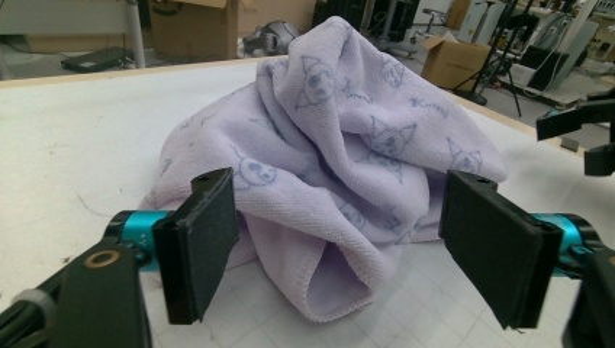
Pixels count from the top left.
the spot at pixel [527, 274] to the spot at pixel [517, 22] straight line (inches): 145.7
the spot at pixel [461, 57] vs the spot at pixel [296, 152] depth delta (inches): 93.4
the spot at pixel [527, 274] depth value (inches): 2.6
farther object (the spot at pixel [173, 264] | the spot at pixel [138, 112]): spot at pixel [138, 112]
the spot at pixel [373, 279] camera depth (inches): 5.4
estimated depth of the spot at pixel [517, 22] (inches): 114.3
